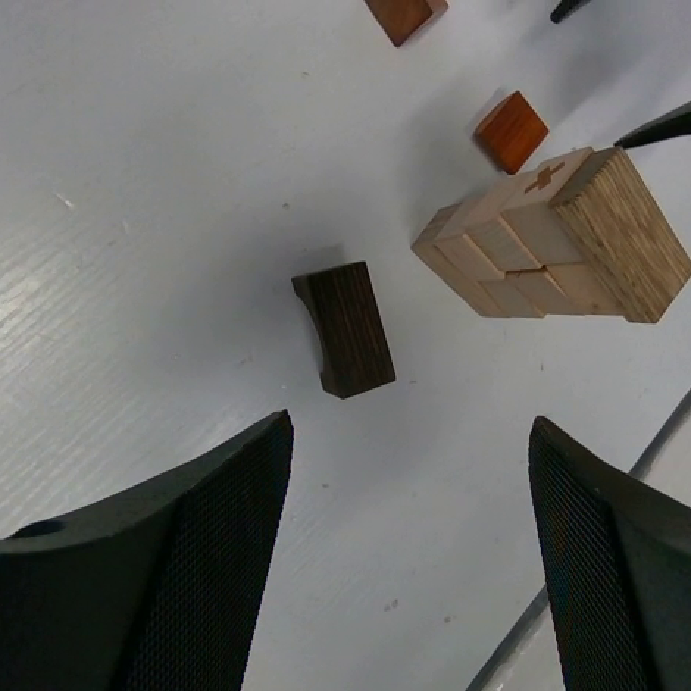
<question>Would turning the camera to the left make the reddish-brown block @ (512, 131) drift toward the edge of the frame?</question>
<answer>yes</answer>
<question>Going straight to the reddish-brown block @ (512, 131) from the dark brown cuboid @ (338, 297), does the wrist move toward the image's left or right side?</question>
<answer>right</answer>
<question>When a scanner sweeps this picture from top to bottom, does it reach the reddish-brown block @ (512, 131) later than the dark brown cuboid?</question>
<answer>no</answer>
